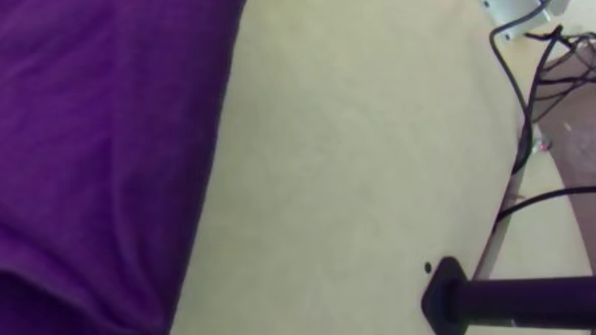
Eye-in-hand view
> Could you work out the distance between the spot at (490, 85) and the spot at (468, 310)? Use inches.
8.4 inches
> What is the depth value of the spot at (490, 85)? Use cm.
39.2 centimetres
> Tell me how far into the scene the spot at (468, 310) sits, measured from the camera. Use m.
0.271 metres
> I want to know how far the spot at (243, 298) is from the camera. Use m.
0.203 metres
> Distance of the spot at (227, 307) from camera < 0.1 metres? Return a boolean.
False
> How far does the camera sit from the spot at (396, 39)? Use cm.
31.9 centimetres
